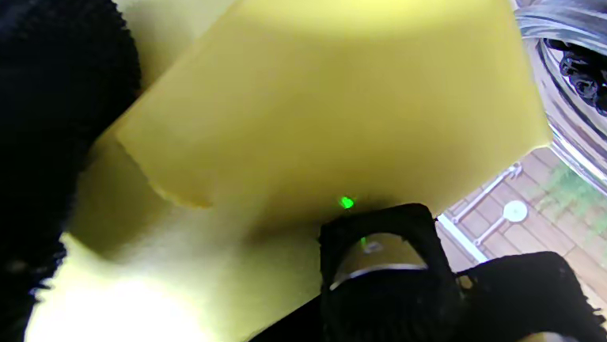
Is the surface at (x=566, y=53) more in the foreground than the surface at (x=176, y=312)? Return a boolean.
false
I need the actual distance from the surface at (x=228, y=157) to the surface at (x=141, y=115), not the on-screen one. Give it in cm.
about 1.5 cm
Can you see whether the surface at (x=590, y=279) or the surface at (x=124, y=294) is farther from the camera?
the surface at (x=590, y=279)
